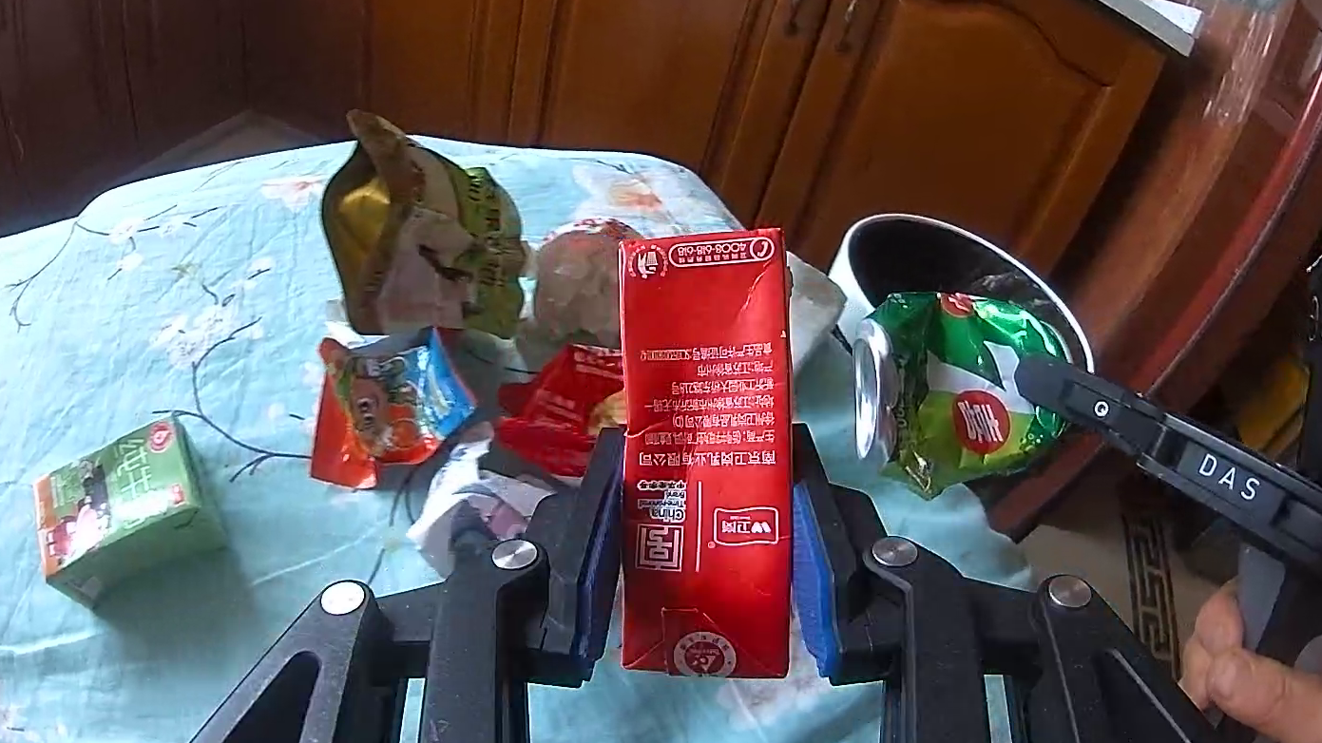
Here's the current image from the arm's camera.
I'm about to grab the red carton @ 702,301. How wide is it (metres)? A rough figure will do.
0.03 metres
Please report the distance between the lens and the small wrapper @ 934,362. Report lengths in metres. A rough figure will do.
0.21 metres
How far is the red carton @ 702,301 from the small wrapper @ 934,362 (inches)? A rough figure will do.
5 inches
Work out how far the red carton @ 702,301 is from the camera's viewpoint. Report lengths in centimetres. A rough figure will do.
11 centimetres
